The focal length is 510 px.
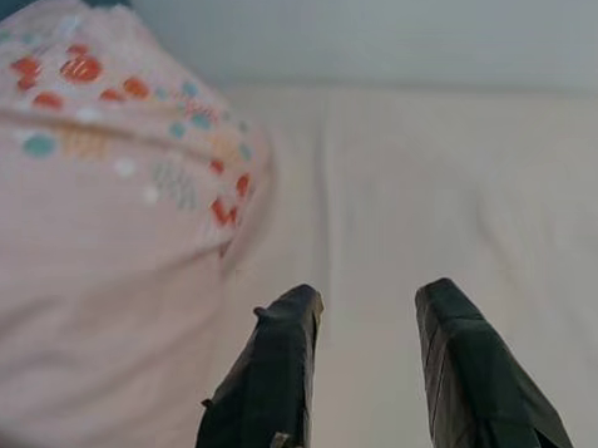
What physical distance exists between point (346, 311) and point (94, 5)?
627mm

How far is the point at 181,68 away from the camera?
2.209 ft

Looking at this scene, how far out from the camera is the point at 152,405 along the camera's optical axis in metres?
0.389

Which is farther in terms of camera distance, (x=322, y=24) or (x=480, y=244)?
(x=322, y=24)

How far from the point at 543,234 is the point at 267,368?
2.095 ft

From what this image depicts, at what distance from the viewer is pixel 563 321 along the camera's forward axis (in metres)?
0.512

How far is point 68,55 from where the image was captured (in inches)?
21.02

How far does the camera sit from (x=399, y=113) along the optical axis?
92.7cm

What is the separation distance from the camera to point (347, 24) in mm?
940

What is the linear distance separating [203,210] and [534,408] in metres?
0.465

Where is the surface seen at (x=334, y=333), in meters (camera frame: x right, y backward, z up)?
(0.037, -0.529, -0.115)

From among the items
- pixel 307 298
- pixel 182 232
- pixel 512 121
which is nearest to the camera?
pixel 307 298

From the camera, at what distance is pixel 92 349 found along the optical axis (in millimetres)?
363

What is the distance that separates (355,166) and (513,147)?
0.265 metres

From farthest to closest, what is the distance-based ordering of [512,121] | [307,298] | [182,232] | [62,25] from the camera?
[512,121]
[62,25]
[182,232]
[307,298]

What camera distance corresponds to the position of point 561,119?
2.908ft

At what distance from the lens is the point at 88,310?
379 millimetres

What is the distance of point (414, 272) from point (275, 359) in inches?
21.09

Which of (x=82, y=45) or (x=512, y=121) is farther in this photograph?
(x=512, y=121)

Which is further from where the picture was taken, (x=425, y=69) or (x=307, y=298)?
(x=425, y=69)

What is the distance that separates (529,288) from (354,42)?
1.952ft

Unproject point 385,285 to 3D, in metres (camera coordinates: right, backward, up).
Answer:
(0.099, -0.579, -0.071)

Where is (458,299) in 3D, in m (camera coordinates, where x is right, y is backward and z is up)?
(0.030, -0.094, -0.014)
